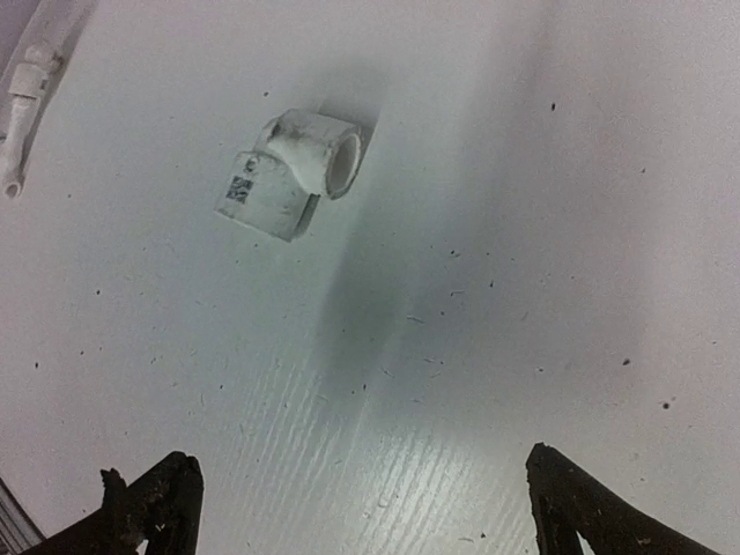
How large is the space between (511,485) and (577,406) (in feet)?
0.151

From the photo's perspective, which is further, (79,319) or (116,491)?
(79,319)

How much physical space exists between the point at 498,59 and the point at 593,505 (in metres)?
0.192

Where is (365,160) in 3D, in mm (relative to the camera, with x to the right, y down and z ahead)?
(2, -57, 187)

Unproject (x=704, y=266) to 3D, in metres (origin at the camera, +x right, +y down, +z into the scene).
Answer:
(0.159, -0.005, 0.137)

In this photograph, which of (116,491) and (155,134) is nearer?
(116,491)

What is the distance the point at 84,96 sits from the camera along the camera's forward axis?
26.7 cm

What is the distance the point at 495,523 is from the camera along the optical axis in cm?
15.4

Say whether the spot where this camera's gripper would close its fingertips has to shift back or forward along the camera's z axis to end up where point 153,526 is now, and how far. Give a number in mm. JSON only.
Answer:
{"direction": "back", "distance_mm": 23}

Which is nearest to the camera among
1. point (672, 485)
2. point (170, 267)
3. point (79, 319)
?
point (672, 485)

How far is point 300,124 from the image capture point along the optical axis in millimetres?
163

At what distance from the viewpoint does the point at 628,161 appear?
0.152 meters

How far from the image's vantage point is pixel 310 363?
18.6 centimetres

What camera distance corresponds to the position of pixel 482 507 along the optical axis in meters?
0.157

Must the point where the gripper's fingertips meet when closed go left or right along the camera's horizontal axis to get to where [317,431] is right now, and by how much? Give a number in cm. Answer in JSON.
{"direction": "left", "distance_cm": 2.4}

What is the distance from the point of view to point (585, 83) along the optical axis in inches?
6.27

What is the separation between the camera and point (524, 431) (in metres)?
0.156

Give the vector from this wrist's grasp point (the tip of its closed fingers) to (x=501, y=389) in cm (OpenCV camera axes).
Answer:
(5.8, -0.3, 6.7)

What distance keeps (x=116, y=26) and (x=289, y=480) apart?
0.396m

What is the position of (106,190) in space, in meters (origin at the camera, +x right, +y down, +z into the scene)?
(-0.182, -0.063, 0.240)

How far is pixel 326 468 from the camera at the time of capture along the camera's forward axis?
17.9 centimetres

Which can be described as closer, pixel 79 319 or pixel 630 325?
pixel 630 325

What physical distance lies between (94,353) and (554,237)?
0.288m

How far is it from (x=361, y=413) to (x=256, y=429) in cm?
5.8

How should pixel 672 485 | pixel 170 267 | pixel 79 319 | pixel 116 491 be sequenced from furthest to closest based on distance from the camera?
1. pixel 79 319
2. pixel 170 267
3. pixel 672 485
4. pixel 116 491

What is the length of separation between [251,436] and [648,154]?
0.796 ft

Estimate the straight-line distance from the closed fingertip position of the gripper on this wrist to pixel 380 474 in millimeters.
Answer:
88
